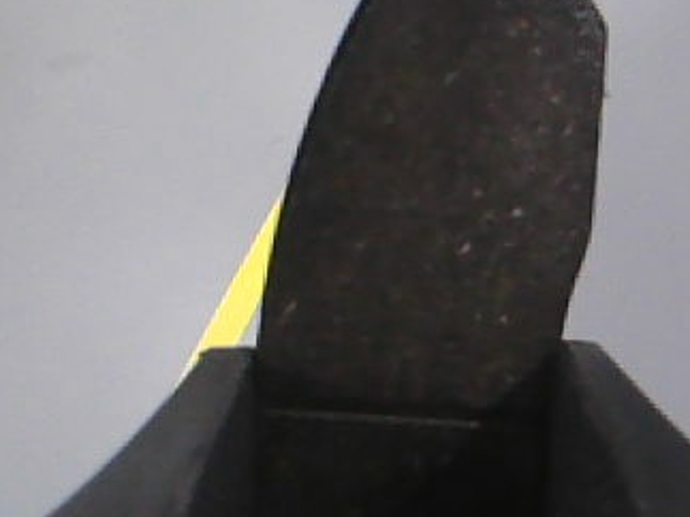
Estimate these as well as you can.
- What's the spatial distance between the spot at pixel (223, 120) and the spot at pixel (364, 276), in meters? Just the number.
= 1.890
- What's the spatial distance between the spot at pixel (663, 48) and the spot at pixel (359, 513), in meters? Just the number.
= 2.135
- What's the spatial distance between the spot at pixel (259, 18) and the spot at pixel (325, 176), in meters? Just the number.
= 2.232
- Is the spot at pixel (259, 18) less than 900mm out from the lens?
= no
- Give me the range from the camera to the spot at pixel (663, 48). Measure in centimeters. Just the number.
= 211.0
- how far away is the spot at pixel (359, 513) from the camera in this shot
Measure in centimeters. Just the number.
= 12.9
